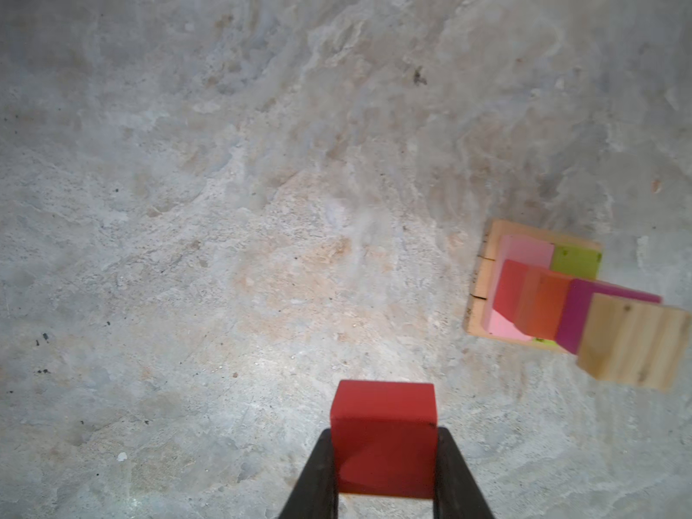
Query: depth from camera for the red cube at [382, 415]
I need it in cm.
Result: Its depth is about 8.2 centimetres.
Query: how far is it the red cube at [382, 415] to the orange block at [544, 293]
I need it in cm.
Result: Looks like 9.7 centimetres.
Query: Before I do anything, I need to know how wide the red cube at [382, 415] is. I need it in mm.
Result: 30 millimetres wide.
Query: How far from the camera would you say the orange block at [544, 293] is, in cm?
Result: Close to 13.6 centimetres.
